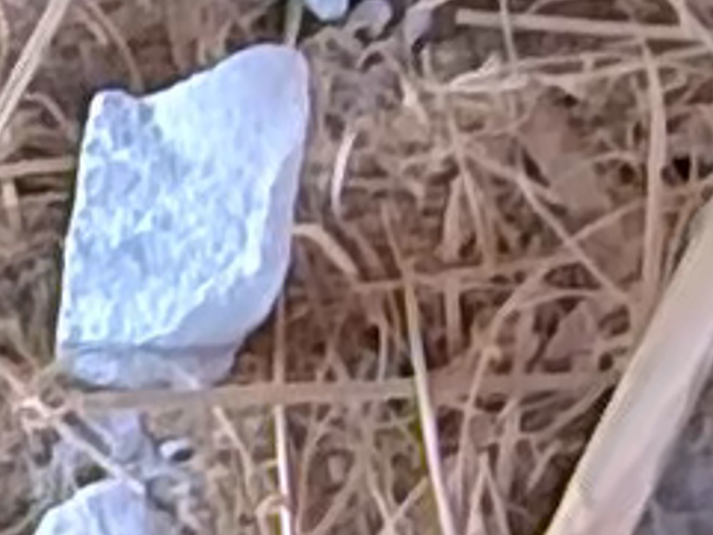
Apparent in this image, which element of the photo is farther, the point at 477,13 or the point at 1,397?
the point at 477,13

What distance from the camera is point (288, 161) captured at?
59.7 cm

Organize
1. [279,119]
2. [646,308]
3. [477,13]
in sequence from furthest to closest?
[477,13], [646,308], [279,119]

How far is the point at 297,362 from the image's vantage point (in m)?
0.632

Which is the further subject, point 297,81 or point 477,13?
point 477,13

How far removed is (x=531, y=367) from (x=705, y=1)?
0.206 meters

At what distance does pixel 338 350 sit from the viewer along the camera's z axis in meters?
0.638

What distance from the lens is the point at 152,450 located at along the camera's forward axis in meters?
0.604

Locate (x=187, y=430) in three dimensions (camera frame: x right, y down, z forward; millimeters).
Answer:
(-58, 56, 607)

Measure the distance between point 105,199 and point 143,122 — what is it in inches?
1.32

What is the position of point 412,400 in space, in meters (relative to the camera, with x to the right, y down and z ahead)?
(0.019, 0.046, 0.617)

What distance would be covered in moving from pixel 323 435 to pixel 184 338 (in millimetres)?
59

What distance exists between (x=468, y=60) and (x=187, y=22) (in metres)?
0.115

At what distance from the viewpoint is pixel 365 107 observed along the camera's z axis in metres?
0.707

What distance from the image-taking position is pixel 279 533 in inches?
23.06

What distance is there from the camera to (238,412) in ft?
1.994

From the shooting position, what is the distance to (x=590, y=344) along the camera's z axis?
0.647m

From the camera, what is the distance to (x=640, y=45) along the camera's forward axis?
0.730 metres

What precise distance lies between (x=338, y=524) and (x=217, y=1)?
0.230 meters

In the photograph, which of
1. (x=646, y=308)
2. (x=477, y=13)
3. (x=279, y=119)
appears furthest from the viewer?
(x=477, y=13)

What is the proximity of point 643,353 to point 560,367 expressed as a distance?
0.030 m

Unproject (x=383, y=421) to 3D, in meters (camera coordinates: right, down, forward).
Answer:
(0.009, 0.053, 0.614)
